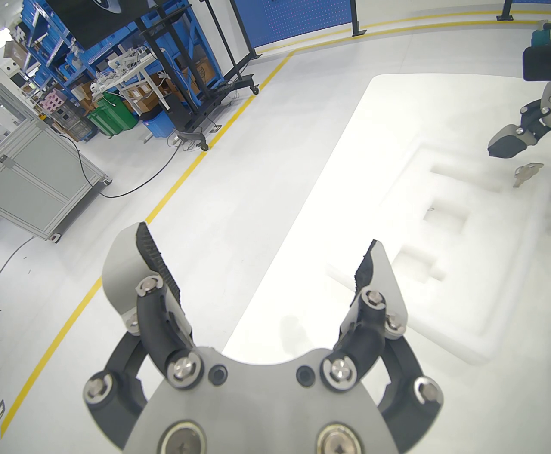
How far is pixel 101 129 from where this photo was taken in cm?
357.7

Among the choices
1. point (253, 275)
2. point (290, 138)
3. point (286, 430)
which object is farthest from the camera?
point (290, 138)

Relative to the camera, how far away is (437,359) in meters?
0.224

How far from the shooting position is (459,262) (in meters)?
0.237

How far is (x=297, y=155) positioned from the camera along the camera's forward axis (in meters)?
1.430

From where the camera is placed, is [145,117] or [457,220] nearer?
[457,220]

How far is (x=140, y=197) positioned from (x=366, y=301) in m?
2.188

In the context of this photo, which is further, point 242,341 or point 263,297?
point 263,297

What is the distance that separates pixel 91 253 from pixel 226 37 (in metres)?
3.160

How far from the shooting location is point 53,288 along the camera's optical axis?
5.237 ft

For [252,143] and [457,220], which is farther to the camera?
[252,143]

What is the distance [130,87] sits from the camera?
2299 millimetres

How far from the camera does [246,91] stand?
2429 millimetres

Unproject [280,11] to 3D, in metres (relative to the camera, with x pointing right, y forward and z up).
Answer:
(0.221, 2.429, 2.782)

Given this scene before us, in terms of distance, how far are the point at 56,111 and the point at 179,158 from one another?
3.797 meters

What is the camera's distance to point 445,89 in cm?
45.8

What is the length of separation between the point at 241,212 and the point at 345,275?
1056 millimetres

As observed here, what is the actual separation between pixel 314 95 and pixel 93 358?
8.266 feet

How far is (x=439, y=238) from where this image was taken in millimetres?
263

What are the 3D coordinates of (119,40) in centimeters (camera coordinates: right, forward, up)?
(-162.7, 212.3, 215.8)

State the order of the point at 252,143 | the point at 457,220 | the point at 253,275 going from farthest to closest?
the point at 252,143, the point at 253,275, the point at 457,220

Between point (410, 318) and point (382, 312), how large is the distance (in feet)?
0.799

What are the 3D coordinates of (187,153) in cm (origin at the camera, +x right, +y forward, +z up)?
(-76.4, 205.2, 78.1)
